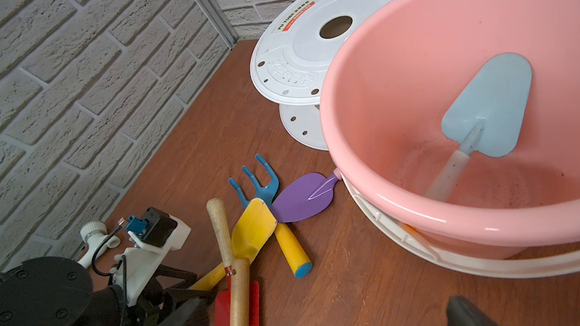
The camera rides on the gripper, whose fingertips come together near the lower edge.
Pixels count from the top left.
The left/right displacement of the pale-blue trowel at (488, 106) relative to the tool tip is 0.16 m to the right.
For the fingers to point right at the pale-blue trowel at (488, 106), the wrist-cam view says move up.
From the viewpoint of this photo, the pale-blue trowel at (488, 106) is 0.25 m away.
